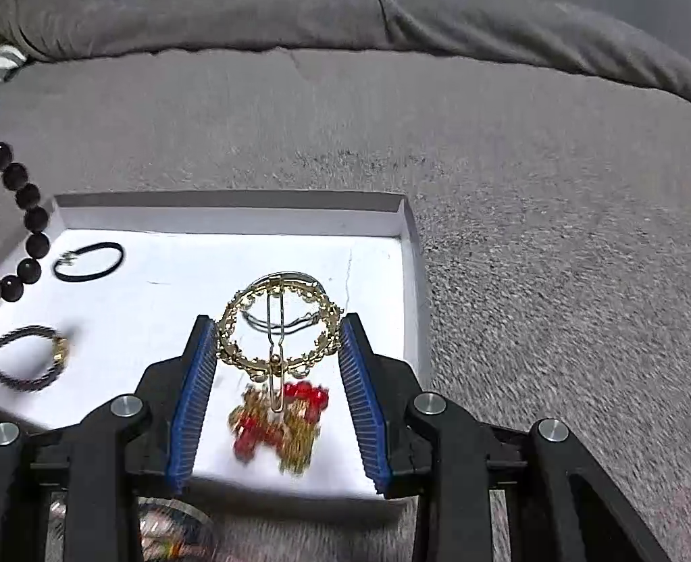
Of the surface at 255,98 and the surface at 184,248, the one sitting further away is the surface at 255,98.
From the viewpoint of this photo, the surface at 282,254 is 28 cm away.
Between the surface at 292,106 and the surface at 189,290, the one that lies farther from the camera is the surface at 292,106.
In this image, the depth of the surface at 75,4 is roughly 74 cm.
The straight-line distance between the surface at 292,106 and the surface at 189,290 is 30 cm.
